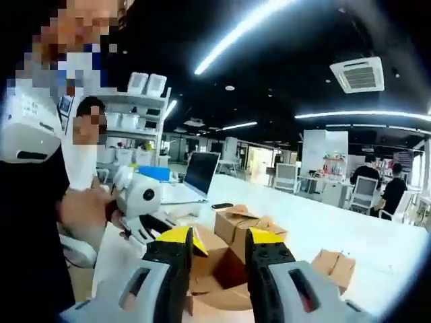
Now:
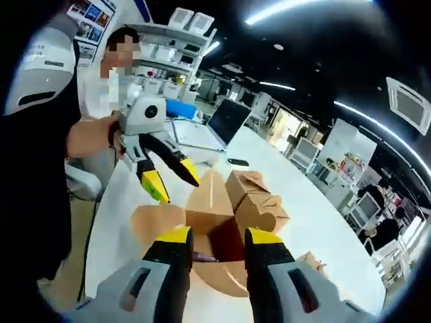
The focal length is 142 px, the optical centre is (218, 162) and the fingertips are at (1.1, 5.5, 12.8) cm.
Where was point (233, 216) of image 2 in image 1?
[228, 247]
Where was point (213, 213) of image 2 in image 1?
[208, 250]
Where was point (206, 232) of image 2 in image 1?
[208, 271]
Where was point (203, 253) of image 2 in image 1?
[212, 291]
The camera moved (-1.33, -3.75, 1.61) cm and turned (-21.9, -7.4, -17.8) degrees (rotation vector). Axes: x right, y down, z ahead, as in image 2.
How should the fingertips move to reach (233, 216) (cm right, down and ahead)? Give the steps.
In image 1: (228, 247)
Lens distortion: too large to triangulate
Estimated depth ≈ 26.1 cm
Right of the camera ≈ 2.9 cm
Down from the camera ≈ 10.5 cm
From the fingertips = (right, down, depth) - fingertips = (2.9, 10.5, 26.1) - (1.1, 5.5, 12.8) = (1.8, 5.0, 13.3) cm
Would the fingertips close on that exact spot? no
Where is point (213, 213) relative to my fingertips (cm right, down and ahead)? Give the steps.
In image 1: (208, 250)
Lens distortion: too large to triangulate
Estimated depth ≈ 24.8 cm
Right of the camera ≈ -1.0 cm
Down from the camera ≈ 9.4 cm
From the fingertips = (right, down, depth) - fingertips = (-1.0, 9.4, 24.8) - (1.1, 5.5, 12.8) = (-2.1, 3.9, 12.0) cm
Would the fingertips close on that exact spot? no
